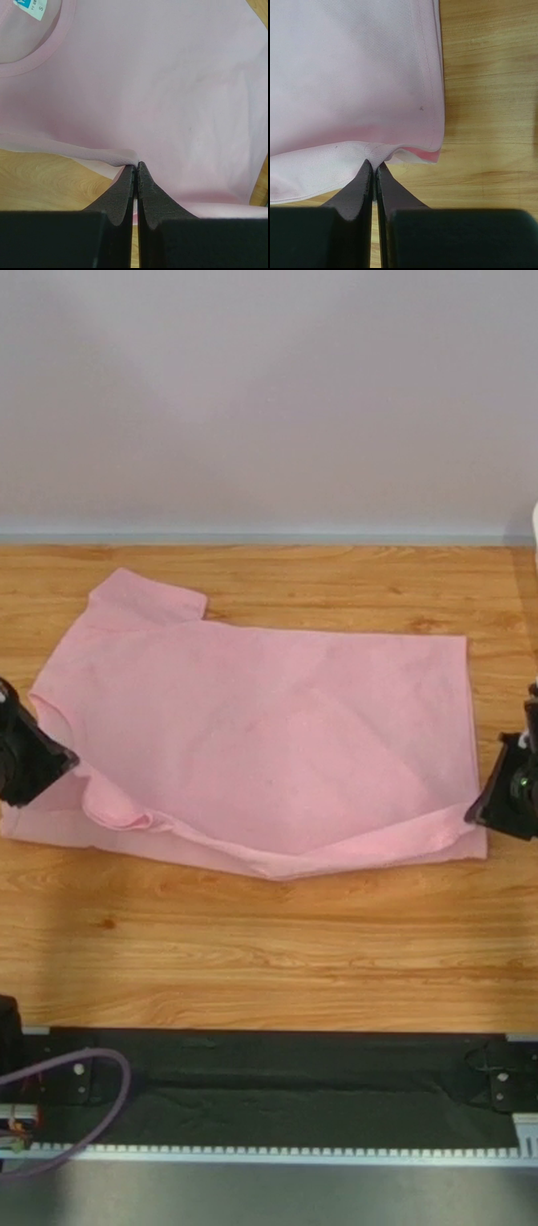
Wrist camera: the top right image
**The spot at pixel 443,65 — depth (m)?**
0.199

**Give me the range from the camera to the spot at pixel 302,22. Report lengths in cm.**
21.8

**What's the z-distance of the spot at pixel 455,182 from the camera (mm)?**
231

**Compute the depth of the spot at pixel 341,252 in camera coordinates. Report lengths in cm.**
4.2

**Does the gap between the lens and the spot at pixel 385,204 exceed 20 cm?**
No.

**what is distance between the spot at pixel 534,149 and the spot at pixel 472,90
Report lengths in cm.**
6.8

